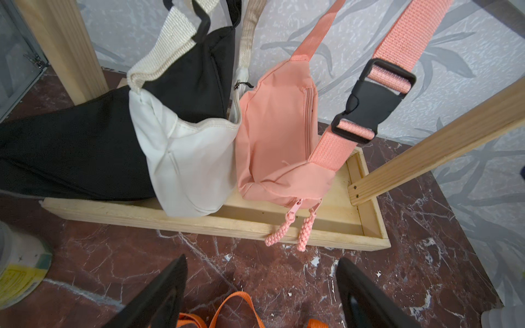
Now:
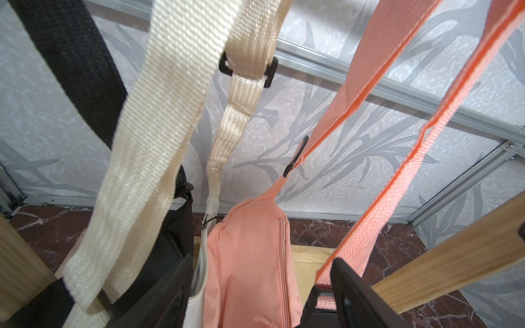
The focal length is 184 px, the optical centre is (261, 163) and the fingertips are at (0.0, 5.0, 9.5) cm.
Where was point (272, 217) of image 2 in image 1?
[301, 88]
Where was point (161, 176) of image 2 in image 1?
out of view
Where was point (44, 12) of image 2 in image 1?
out of view
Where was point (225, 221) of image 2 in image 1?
[255, 89]
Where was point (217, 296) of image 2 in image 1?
[248, 147]
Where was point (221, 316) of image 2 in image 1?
[250, 162]
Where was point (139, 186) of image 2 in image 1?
out of view
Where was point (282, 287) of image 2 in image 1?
[305, 145]
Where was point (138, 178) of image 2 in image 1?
out of view
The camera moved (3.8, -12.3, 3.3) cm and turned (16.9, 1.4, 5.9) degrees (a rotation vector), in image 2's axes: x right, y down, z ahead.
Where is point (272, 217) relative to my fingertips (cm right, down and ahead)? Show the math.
Match in image 1: (301, 88)
Lens distortion: small, but non-square pixels can throw off triangulation
Depth ≈ 32.7 cm
Right of the camera ≈ 1.9 cm
Down from the camera ≈ 9.0 cm
Offset = (right, down, depth) − fingertips = (1.9, 9.0, 32.7) − (0.0, 5.0, 9.5) = (1.9, 4.0, 23.2) cm
Between the fingers? no
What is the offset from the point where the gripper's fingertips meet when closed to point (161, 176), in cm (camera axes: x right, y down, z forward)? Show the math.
Match in image 1: out of view, so can't triangulate
Depth ≈ 7.7 cm
Right of the camera = (x − centre x) × depth ÷ focal length = (161 − 261) × 7.7 ÷ 184 = -4.2 cm
Down from the camera = (y − centre y) × depth ÷ focal length = (176 − 163) × 7.7 ÷ 184 = 0.5 cm
Offset = (right, down, depth) − fingertips = (-4.2, 0.5, 7.7) − (0.0, 5.0, 9.5) = (-4.2, -4.5, -1.8) cm
Between the fingers? no
